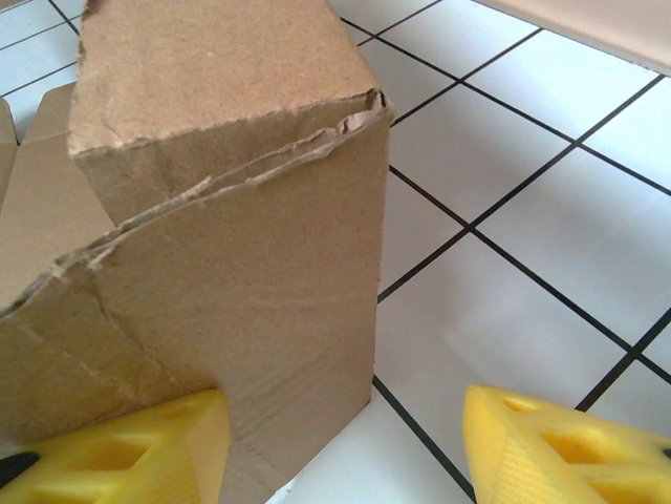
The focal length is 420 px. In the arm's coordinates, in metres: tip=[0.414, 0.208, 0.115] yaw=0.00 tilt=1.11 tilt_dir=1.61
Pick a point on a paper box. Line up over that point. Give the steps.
Paper box: pixel (231, 210)
Spot straight below the gripper: (364, 481)
Gap right in the picture ≈ -0.013 m
Gap up in the picture ≈ 0.016 m
Picture right, in the arm's axes = (cos(yaw), sin(yaw)) = (cos(0.00), sin(0.00)) = (1.000, 0.000)
Picture up, in the arm's axes = (-sin(yaw), cos(yaw)) = (0.000, 1.000)
Move = gap right * picture right + gap up * picture up = -0.013 * (1.000, 0.000) + 0.016 * (0.000, 1.000) = (-0.013, 0.016) m
Target = tip + move = (0.414, 0.208) + (-0.013, 0.016) = (0.401, 0.224) m
Length of the move = sqrt((-0.013)^2 + 0.016^2) = 0.021 m
Lined up already (within 0.02 m)? 0.021 >= 0.02, so no
